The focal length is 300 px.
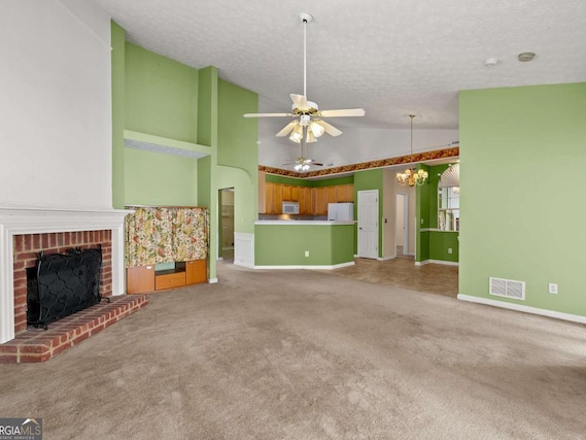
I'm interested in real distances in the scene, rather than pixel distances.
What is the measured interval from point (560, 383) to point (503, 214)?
7.91 feet

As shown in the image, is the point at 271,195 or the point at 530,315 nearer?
the point at 530,315

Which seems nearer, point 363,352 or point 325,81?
point 363,352

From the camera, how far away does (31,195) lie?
9.14 ft

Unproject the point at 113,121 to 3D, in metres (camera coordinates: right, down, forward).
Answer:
(-2.29, -1.26, 3.99)

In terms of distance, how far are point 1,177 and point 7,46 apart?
1.09 meters

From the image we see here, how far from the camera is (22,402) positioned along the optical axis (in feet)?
6.41

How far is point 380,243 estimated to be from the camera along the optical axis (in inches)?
336

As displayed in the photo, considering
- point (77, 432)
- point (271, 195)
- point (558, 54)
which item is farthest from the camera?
point (271, 195)

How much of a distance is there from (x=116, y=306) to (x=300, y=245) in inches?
161

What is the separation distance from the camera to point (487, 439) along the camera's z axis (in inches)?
61.9

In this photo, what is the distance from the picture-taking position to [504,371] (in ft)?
7.46

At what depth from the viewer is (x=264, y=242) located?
272 inches

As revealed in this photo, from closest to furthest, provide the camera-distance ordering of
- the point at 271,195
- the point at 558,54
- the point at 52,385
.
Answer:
the point at 52,385 → the point at 558,54 → the point at 271,195

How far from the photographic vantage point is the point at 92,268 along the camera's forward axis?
11.6 ft

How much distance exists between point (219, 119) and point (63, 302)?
392cm

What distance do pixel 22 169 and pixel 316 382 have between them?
3003 mm

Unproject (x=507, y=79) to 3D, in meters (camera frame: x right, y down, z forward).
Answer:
(2.76, -1.80, 3.79)

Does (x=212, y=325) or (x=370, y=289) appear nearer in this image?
(x=212, y=325)

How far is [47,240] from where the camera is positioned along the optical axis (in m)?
3.03

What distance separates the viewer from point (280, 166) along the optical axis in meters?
9.67

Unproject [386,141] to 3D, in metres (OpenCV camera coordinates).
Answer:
(2.56, -2.13, 8.15)

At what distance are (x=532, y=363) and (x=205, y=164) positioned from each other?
499cm
